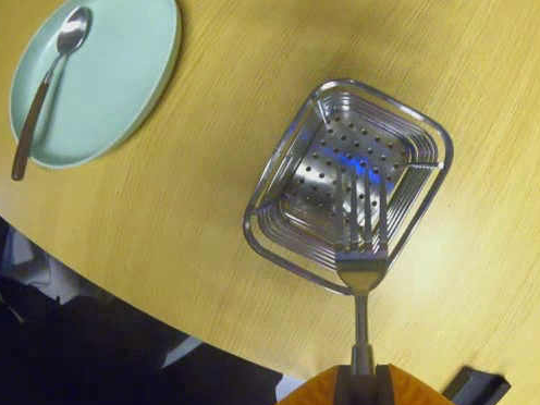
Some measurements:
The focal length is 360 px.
The range from the camera to the round wooden table near (534,152) is 21.5 centimeters.
Out of point (355,136) and the pale green plate near (120,60), the one further from the camera is the pale green plate near (120,60).
Point (111,258) lies at roughly 28.9 centimeters from the camera.
Checking point (410,308) against point (163,256), the farther from the camera turns out to be point (163,256).
Point (149,253) is at a depth of 28.1 centimeters.
Point (158,78) is at a depth of 25.3 centimeters.
A straight line from the pale green plate near (120,60) to the round wooden table near (534,152) would be 36.1 centimeters long.
